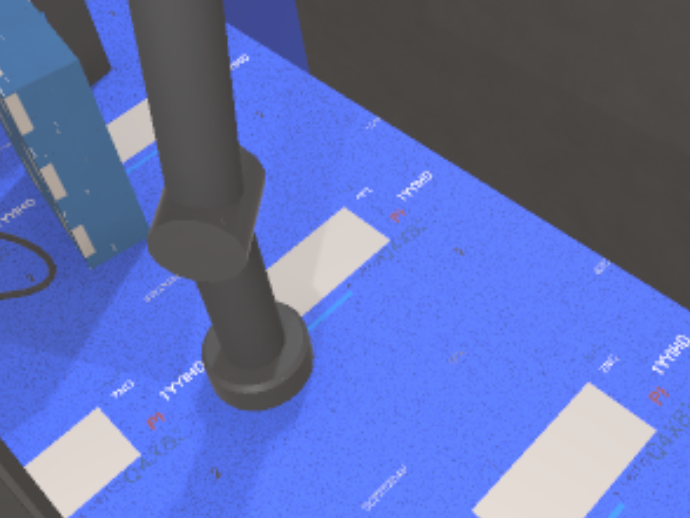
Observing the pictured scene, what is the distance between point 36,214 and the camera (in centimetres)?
92.1

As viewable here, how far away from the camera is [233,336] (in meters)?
0.710

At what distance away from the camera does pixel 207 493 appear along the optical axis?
0.727 meters

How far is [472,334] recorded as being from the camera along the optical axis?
0.779m

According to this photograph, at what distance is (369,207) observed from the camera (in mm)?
874

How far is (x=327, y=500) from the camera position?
712 millimetres

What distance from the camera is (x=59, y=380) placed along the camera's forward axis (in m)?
0.803
